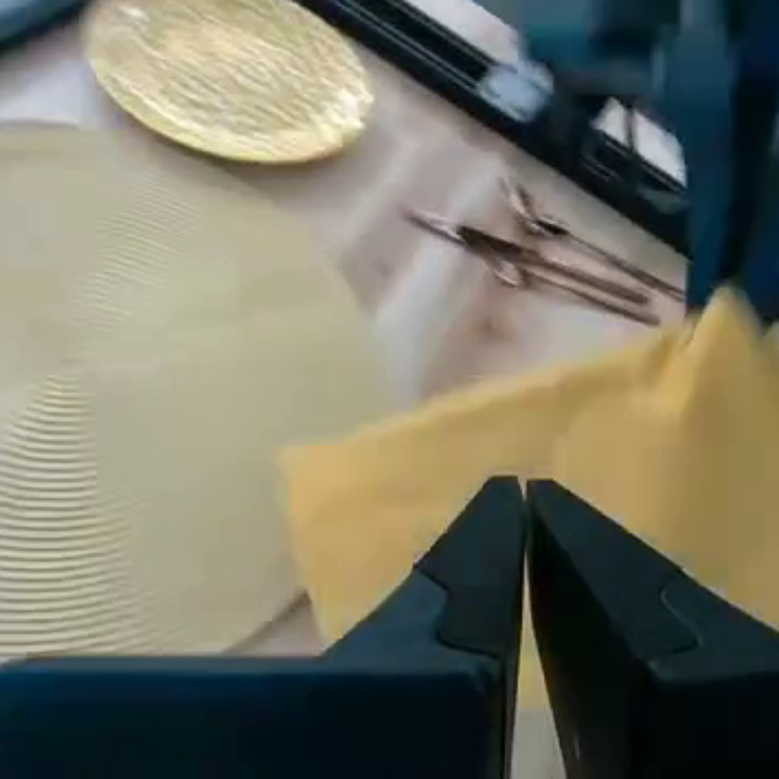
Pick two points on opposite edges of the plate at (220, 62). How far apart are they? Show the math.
Actual span ≈ 21.6 cm
Opposite edges: (97, 75), (365, 75)
Apparent span = 365 - 97 = 268 px
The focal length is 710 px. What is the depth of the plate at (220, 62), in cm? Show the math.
Depth = focal length · actual span / apparent span = 710 · 21.6 / 268 = 57.2 cm
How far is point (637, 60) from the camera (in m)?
0.230
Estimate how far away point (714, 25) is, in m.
0.196
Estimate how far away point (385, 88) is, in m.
0.642
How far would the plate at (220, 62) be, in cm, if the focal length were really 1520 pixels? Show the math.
Depth = focal length · actual span / apparent span = 1520 · 21.6 / 268 = 122.5 cm
